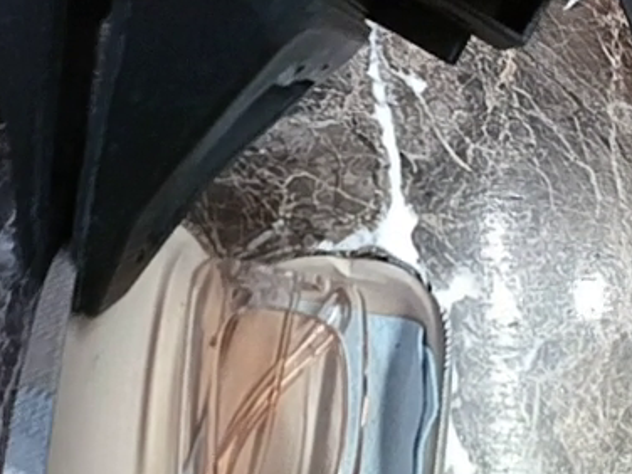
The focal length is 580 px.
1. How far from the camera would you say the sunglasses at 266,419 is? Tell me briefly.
The depth of the sunglasses at 266,419 is 13.9 cm.
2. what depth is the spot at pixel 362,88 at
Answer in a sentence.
The distance between the camera and the spot at pixel 362,88 comes out to 20.1 cm.
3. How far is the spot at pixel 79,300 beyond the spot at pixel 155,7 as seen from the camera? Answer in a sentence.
With the spot at pixel 155,7 set to zero depth, the spot at pixel 79,300 sits at 3.9 cm.
